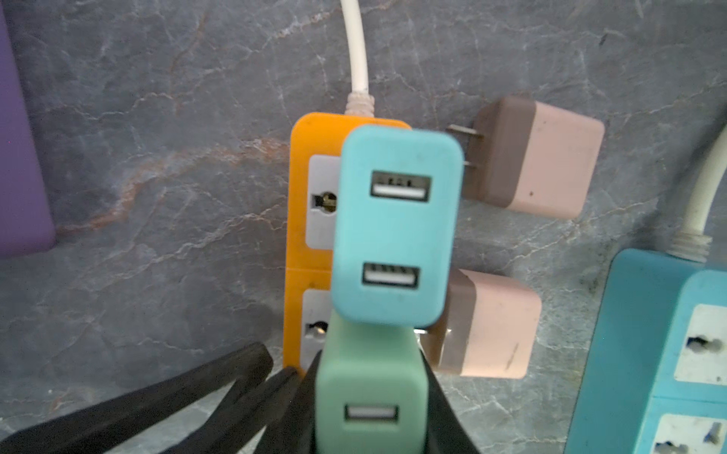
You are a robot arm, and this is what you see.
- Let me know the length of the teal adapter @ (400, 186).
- 3.9 centimetres
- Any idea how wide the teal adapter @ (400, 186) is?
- 2.5 centimetres
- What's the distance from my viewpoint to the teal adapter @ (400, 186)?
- 5.3 centimetres
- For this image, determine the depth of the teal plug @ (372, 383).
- 5.6 centimetres
